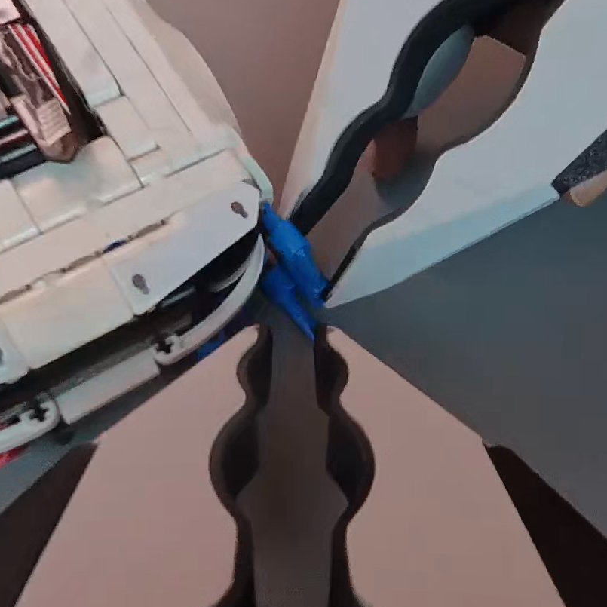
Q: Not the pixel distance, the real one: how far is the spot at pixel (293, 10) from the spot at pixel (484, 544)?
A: 20.4 cm.
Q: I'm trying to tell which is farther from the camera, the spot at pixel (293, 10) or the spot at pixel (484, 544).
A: The spot at pixel (293, 10).
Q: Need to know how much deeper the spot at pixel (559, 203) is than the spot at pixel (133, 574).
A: 14.4 cm.
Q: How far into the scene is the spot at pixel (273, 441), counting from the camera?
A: 16.6 cm.
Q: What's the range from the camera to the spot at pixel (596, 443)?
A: 18.0 cm.
